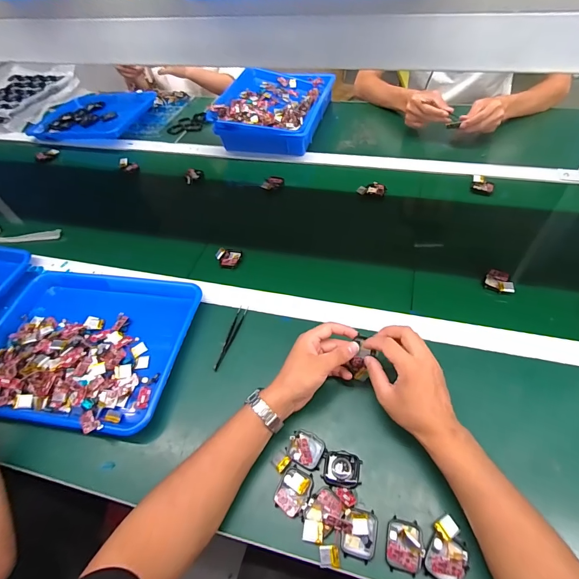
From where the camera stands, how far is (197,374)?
1.703 feet

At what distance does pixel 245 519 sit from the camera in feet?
1.342

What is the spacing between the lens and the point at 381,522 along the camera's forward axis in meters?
0.390

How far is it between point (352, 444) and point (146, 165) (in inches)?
36.56

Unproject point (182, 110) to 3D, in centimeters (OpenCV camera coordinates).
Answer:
(-31.5, -53.1, 102.3)

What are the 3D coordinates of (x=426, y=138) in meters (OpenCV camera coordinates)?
(0.363, -0.398, 0.866)

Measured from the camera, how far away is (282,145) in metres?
0.809

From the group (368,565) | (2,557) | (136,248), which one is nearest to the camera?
(368,565)

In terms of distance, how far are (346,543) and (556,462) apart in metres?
0.266

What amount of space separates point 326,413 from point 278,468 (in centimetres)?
9.2

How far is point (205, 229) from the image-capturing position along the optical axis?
1186mm

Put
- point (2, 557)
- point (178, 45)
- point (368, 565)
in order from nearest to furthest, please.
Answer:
1. point (178, 45)
2. point (368, 565)
3. point (2, 557)

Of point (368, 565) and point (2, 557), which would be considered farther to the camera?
point (2, 557)

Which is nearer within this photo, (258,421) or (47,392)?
(258,421)

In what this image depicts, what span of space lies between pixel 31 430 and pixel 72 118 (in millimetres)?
896

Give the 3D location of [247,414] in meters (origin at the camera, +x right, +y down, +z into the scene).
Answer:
(-0.049, 0.148, 0.418)

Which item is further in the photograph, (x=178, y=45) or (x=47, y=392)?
(x=47, y=392)

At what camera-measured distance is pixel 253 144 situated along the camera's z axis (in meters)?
0.837

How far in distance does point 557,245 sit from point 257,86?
0.887 m

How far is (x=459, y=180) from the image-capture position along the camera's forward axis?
0.706 m

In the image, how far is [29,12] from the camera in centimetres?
33.0

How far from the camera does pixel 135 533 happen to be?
36.4cm

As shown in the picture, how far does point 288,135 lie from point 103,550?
2.544 ft
